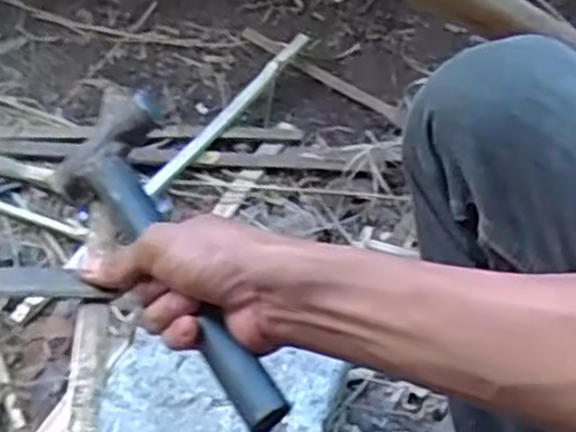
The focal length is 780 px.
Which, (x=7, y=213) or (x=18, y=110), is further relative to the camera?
(x=18, y=110)

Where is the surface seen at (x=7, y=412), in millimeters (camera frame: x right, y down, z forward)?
(-271, 189, 755)

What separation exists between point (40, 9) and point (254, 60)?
0.312 meters

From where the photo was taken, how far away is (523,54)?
401 millimetres

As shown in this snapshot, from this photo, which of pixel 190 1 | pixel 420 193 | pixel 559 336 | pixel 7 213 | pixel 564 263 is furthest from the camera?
pixel 190 1

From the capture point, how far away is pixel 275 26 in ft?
3.630

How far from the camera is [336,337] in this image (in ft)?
1.279

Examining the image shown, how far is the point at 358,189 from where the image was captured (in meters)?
0.914

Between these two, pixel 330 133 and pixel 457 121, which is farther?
pixel 330 133

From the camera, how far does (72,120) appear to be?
98.9 cm

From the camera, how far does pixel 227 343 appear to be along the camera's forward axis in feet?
1.358

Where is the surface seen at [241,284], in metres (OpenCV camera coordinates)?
(-0.024, 0.035, 0.400)

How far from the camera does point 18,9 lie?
1103 millimetres

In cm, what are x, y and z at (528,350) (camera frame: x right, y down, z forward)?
(10.7, 5.9, 34.7)

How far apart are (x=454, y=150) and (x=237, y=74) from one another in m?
0.714

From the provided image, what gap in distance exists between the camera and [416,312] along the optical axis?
369 millimetres

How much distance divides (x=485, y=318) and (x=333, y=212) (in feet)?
1.813

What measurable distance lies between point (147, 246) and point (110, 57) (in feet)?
2.334

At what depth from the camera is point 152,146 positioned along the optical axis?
93.9cm

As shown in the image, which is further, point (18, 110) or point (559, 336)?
point (18, 110)

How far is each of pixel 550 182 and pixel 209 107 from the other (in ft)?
2.240

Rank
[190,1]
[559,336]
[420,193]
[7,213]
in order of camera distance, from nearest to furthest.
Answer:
1. [559,336]
2. [420,193]
3. [7,213]
4. [190,1]

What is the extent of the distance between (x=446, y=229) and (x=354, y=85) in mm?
627
